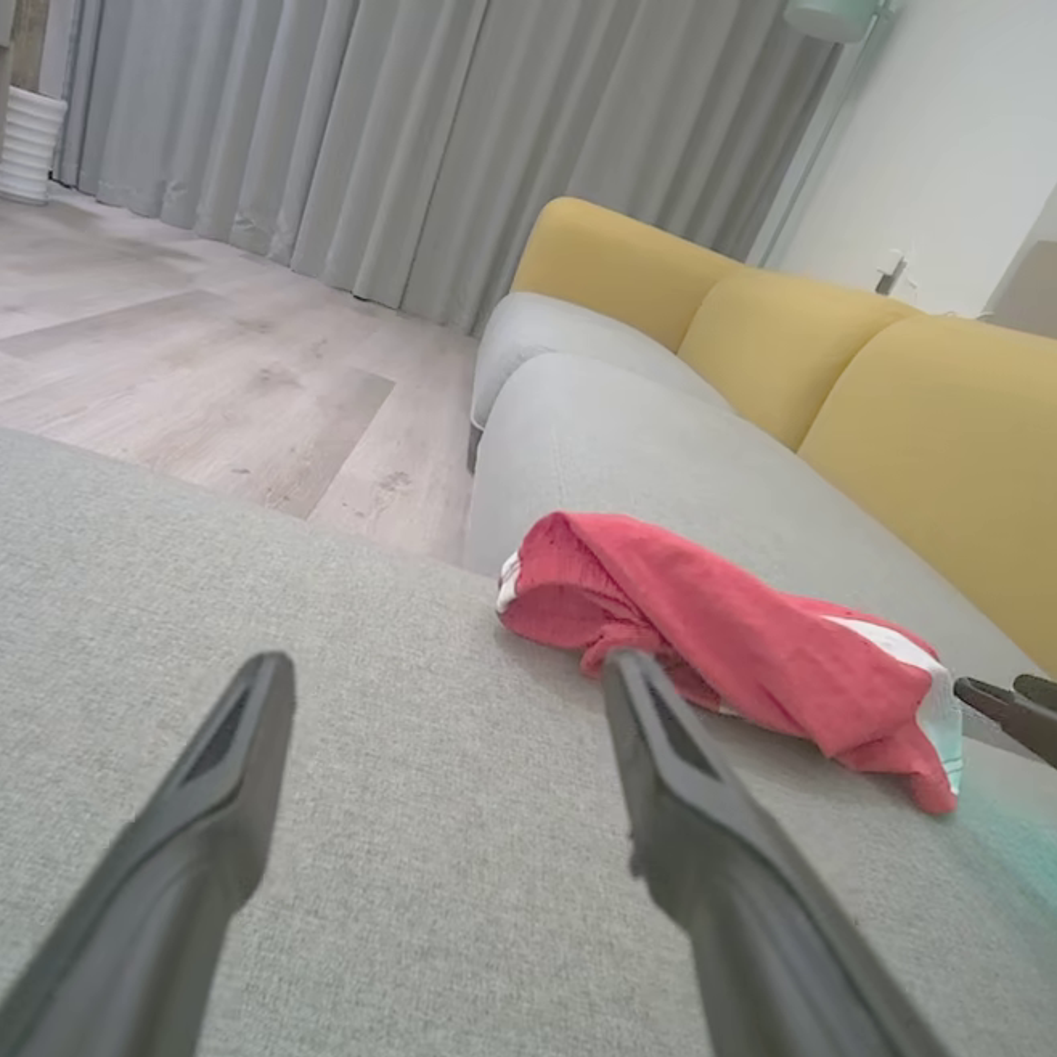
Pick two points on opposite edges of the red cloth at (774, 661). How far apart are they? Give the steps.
True size ≈ 19.0 cm
Opposite edges: (517, 559), (916, 718)
Size in the image = √((916 - 517)² + (718 - 559)²) = 430 px
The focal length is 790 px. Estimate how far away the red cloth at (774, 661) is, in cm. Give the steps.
Distance = focal length · true size / size in the image = 790 · 19.0 / 430 = 34.9 cm
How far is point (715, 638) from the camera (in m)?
0.331
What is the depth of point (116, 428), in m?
1.369
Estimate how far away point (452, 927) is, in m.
0.213
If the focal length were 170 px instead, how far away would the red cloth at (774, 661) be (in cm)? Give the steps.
Distance = focal length · true size / size in the image = 170 · 19.0 / 430 = 7.5 cm
